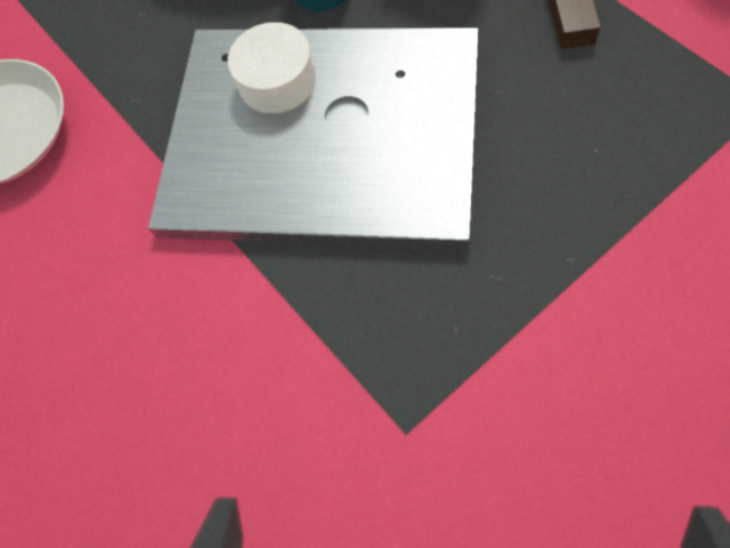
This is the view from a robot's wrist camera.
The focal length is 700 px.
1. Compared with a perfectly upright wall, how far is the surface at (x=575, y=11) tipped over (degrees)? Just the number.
90
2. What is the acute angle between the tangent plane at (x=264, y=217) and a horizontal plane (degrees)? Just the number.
0
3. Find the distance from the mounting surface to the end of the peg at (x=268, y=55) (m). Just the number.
0.017
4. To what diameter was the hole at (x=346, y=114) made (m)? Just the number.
0.020
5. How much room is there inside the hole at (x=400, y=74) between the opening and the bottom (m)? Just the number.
0.003
